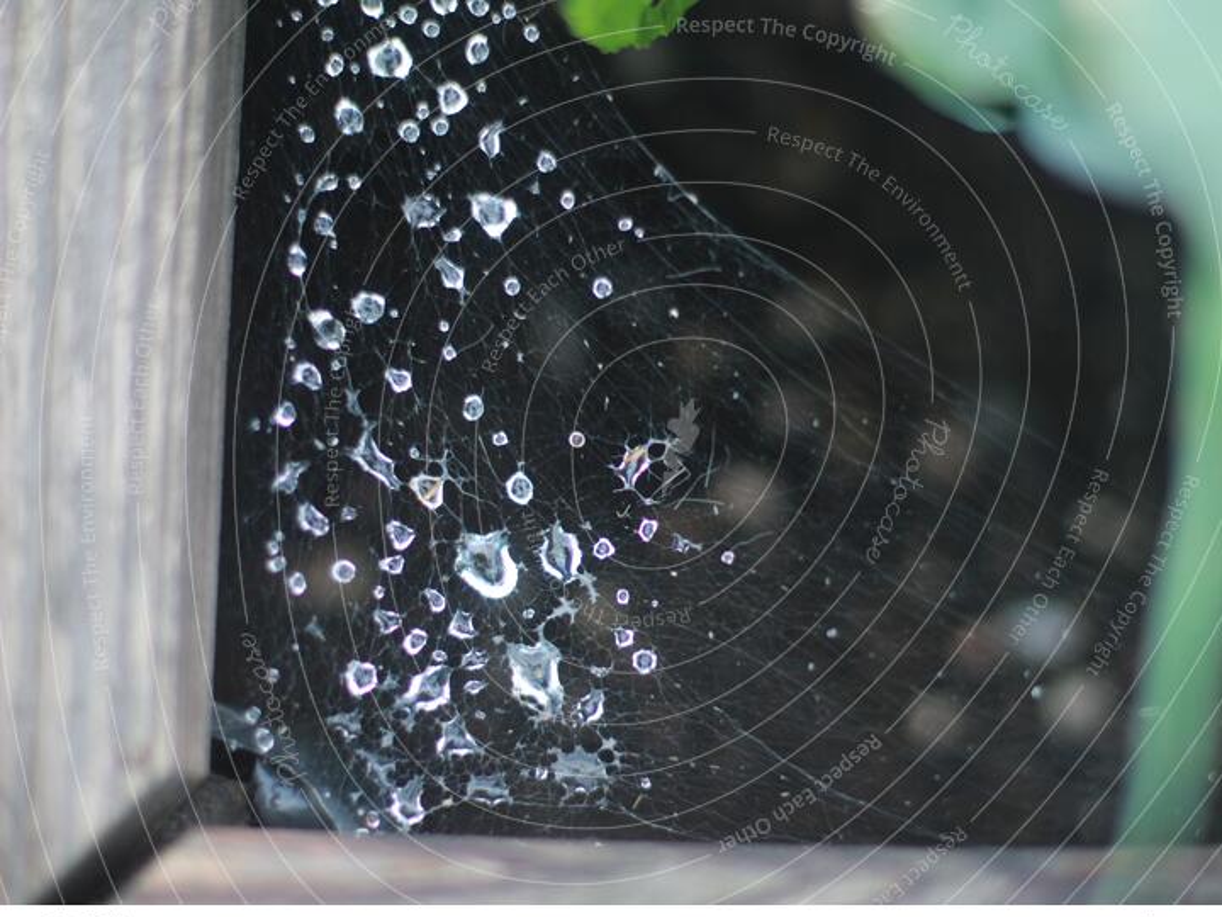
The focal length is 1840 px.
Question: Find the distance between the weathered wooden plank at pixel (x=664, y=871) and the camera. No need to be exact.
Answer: about 0.24 m

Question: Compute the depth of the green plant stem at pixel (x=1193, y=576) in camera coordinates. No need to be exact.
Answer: about 0.24 m

